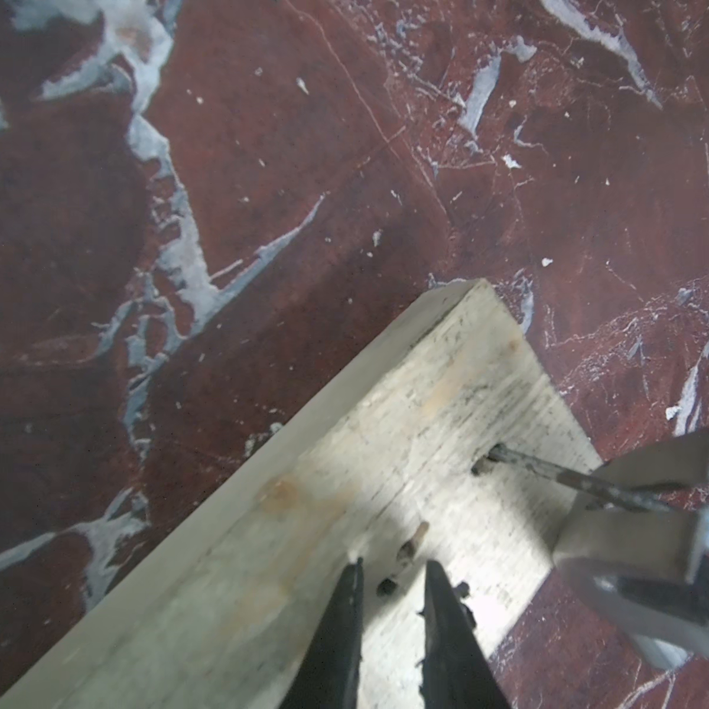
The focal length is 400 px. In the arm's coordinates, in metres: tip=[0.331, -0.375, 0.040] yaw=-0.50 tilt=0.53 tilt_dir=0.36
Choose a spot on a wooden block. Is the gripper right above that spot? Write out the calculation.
Wooden block: pixel (315, 521)
Going straight down, the gripper lands at: (381, 563)
Error right in the image ≈ -0.016 m
Error up in the image ≈ 0.013 m
Image right, in the arm's axes = (cos(yaw), sin(yaw)) = (cos(-0.50), sin(-0.50)) = (0.878, -0.479)
Image up, in the arm's axes = (-sin(yaw), cos(yaw)) = (0.479, 0.878)
Move = error right · image right + error up · image up = -0.016 · (0.878, -0.479) + 0.013 · (0.479, 0.878) = (-0.008, 0.019) m
Goal = tip + move = (0.331, -0.375) + (-0.008, 0.019) = (0.323, -0.356) m
Distance to move = √((-0.008)² + 0.019²) = 0.021 m
Lined up (within 0.02 m)? 0.021 ≥ 0.02, so no
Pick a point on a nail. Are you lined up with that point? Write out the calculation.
Nail: pixel (542, 472)
Going straight down, the gripper lands at: (381, 563)
Error right in the image ≈ 0.043 m
Error up in the image ≈ 0.020 m
Image right, in the arm's axes = (cos(yaw), sin(yaw)) = (cos(-0.50), sin(-0.50)) = (0.878, -0.479)
Image up, in the arm's axes = (-sin(yaw), cos(yaw)) = (0.479, 0.878)
Move = error right · image right + error up · image up = 0.043 · (0.878, -0.479) + 0.020 · (0.479, 0.878) = (0.047, -0.003) m
Goal = tip + move = (0.331, -0.375) + (0.047, -0.003) = (0.378, -0.378) m
Distance to move = √(0.047² + (-0.003)²) = 0.047 m
Lined up (within 0.02 m)? 0.047 ≥ 0.02, so no
